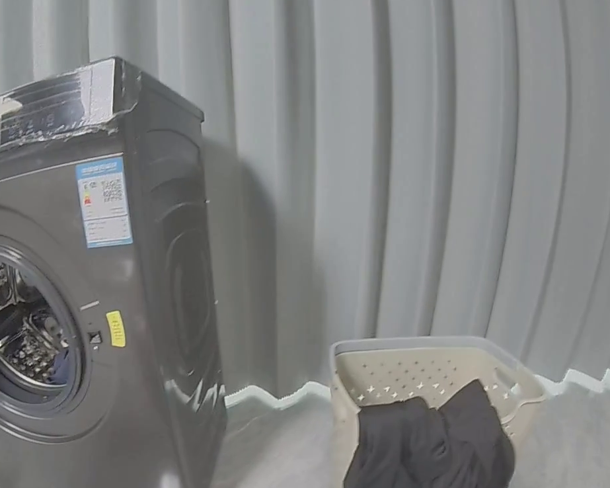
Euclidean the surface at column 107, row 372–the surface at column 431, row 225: 842mm
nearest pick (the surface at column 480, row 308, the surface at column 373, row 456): the surface at column 373, row 456
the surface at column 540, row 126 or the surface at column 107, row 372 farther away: the surface at column 540, row 126
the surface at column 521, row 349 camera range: 1015mm
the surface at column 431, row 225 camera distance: 931mm
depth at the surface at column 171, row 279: 522mm
